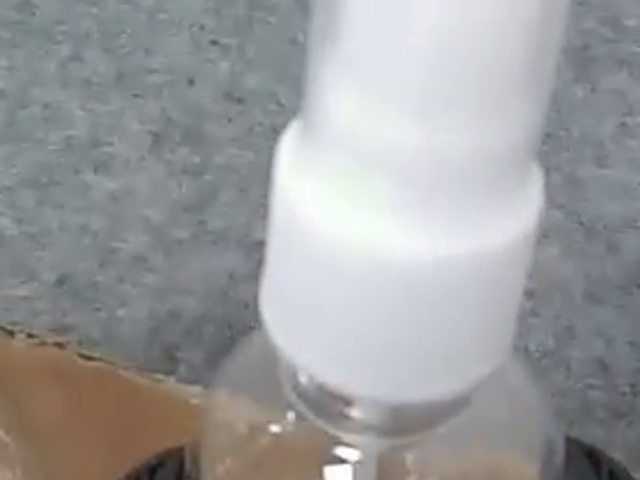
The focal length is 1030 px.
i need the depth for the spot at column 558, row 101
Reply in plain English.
The distance from the camera to the spot at column 558, row 101 is 27.6 cm.
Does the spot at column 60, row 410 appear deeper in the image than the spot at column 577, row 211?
no
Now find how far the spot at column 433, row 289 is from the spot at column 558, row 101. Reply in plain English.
The Euclidean distance from the spot at column 558, row 101 to the spot at column 433, row 289 measures 20.8 cm.
